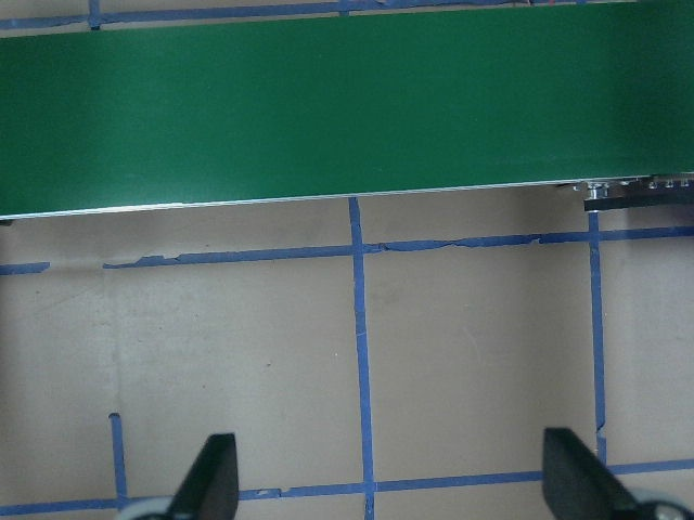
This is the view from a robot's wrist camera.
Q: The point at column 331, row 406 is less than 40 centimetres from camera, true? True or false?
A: False.
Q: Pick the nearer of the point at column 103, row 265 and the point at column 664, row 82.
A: It looks like the point at column 664, row 82 is nearer.
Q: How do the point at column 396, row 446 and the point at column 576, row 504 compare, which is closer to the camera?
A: The point at column 576, row 504 is the nearer one.
